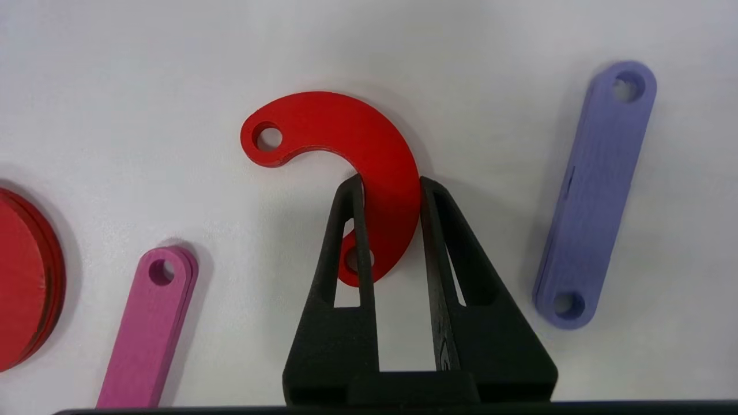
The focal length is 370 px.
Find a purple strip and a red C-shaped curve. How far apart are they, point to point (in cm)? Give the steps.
Purple strip: at (597, 196), depth ≈ 11.9 cm
Red C-shaped curve: at (357, 138), depth ≈ 11.7 cm
Difference in the image plane ≈ 8.0 cm
Depth difference = 11.9 − 11.7 = 0.2 cm
Total distance = √(difference in the image plane² + depth difference²) = √(8.0² + 0.2²) = 8.0 cm
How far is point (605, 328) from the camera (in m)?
0.125
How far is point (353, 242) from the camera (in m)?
0.121
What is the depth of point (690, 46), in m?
0.124
